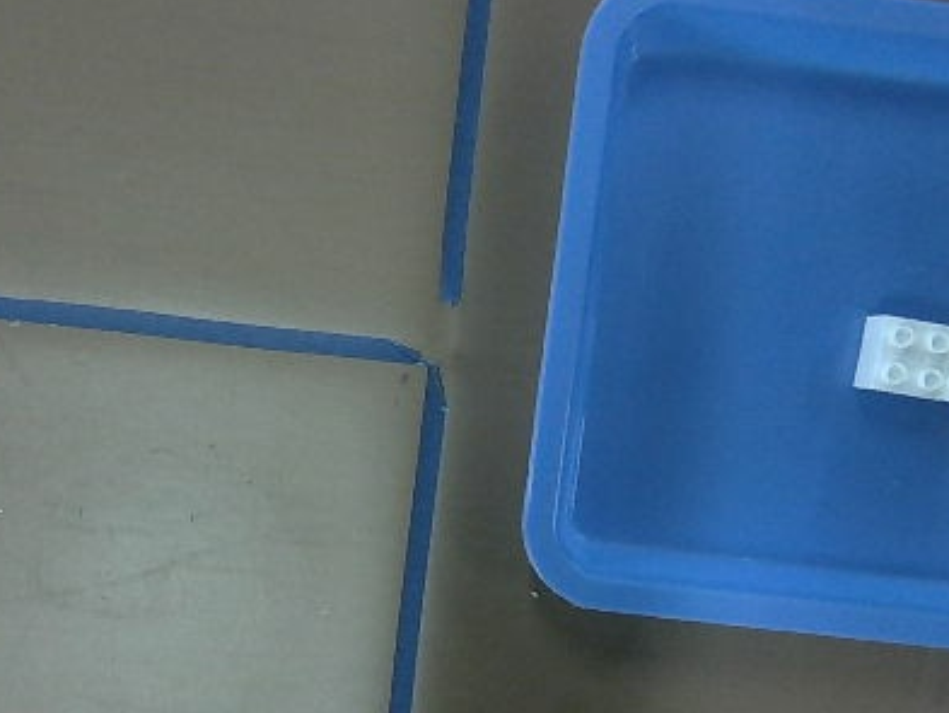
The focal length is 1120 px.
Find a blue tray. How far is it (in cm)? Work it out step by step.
Position in the image: (802, 160)
Endpoints: (858, 638), (927, 3)
Size in pixels = √((927 - 858)² + (638 - 3)²) = 639 px
Actual size ≈ 26.6 cm
Distance = focal length × actual size / size in pixels = 1120 × 26.6 / 639 = 46.6 cm
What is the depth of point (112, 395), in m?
0.499
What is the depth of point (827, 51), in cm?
48.1
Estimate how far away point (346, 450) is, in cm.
50.3
